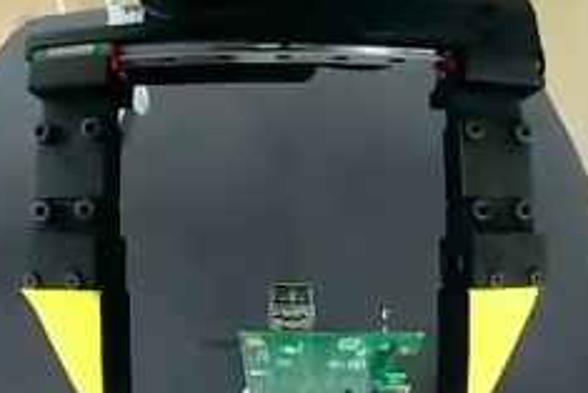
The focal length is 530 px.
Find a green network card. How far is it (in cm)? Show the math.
Position in the image: (331, 379)
Opposite edges: (246, 386), (409, 386)
Apparent size = 409 − 246 = 163 px
True size ≈ 6.8 cm
Depth = focal length × true size / apparent size = 530 × 6.8 / 163 = 22.1 cm
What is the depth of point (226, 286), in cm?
37.0
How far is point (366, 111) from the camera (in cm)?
49.0
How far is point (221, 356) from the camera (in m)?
0.34
